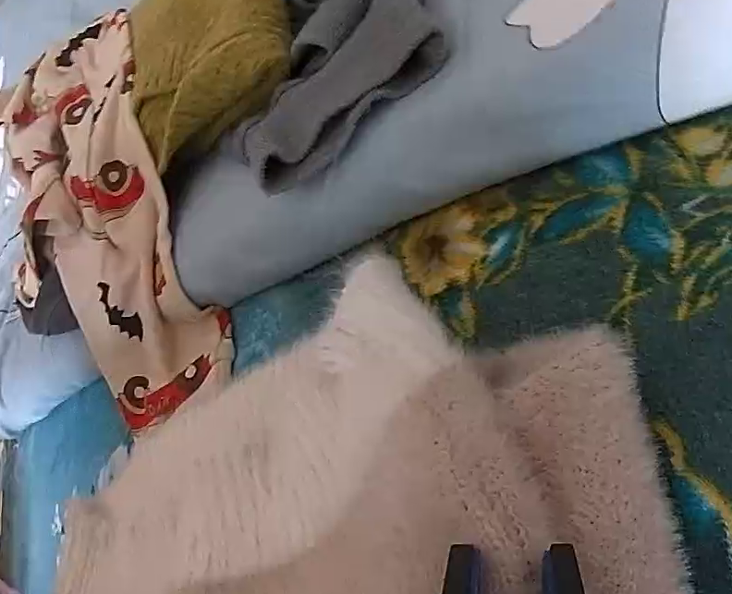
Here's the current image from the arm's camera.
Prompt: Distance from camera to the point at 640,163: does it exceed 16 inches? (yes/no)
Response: No

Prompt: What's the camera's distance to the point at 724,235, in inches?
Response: 6.0 inches

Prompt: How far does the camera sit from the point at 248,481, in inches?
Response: 8.0 inches

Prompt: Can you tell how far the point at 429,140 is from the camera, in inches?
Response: 8.3 inches

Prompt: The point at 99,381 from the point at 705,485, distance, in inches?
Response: 18.2 inches

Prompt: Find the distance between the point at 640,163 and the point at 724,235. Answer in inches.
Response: 1.7 inches

